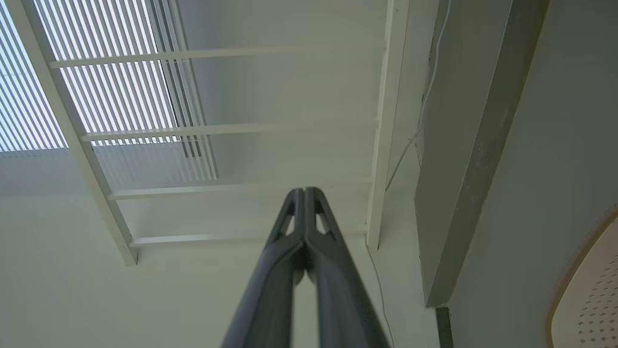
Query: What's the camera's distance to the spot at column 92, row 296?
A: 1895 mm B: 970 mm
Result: B
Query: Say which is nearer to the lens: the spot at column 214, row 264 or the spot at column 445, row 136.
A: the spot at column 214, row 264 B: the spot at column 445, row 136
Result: B
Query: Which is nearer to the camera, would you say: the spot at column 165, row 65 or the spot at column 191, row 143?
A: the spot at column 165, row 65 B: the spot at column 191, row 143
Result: A
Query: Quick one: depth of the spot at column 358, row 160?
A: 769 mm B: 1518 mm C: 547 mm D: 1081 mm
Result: D
